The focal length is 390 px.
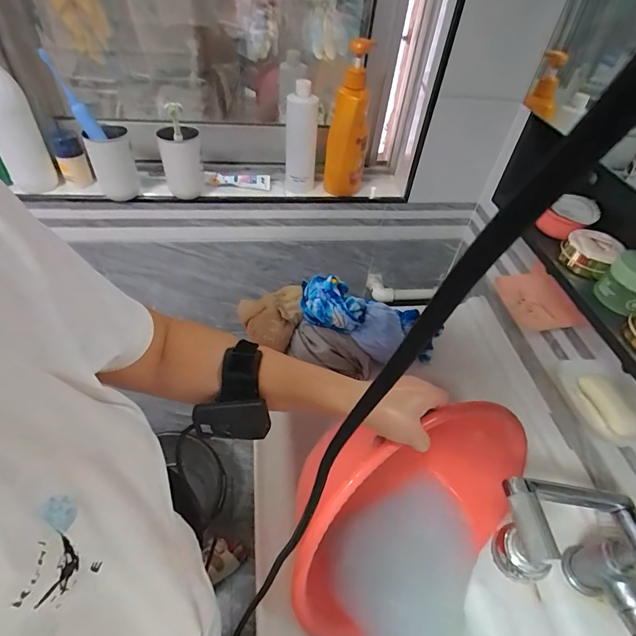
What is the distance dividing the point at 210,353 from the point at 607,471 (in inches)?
23.28

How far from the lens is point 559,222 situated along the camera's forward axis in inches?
21.46

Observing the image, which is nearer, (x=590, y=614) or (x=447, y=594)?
(x=590, y=614)

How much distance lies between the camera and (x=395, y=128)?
1033mm

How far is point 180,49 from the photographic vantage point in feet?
4.477

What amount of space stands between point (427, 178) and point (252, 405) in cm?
94.6

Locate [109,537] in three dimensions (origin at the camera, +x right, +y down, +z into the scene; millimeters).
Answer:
(-147, 155, 278)

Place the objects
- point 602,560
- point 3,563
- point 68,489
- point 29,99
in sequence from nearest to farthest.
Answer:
1. point 3,563
2. point 68,489
3. point 602,560
4. point 29,99

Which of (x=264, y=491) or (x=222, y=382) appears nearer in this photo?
(x=222, y=382)

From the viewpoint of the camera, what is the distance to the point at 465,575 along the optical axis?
24.34 inches

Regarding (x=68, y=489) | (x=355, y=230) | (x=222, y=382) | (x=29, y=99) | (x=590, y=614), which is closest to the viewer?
(x=68, y=489)

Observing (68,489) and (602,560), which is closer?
(68,489)

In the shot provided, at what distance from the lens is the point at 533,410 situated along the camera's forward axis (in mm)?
698

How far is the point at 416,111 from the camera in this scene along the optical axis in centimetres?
90.0

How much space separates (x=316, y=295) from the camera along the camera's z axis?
665mm

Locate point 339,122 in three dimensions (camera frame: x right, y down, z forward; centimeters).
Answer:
(4.4, -39.2, 78.8)

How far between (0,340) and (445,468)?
614mm

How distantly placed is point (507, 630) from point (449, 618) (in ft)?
0.270

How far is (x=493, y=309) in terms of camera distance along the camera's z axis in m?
0.858

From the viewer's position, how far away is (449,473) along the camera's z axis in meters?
0.636

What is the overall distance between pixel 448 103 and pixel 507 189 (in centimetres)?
22.3

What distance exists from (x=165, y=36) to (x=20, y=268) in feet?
5.009

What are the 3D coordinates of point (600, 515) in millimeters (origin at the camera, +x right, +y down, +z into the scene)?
(395, 276, 551)
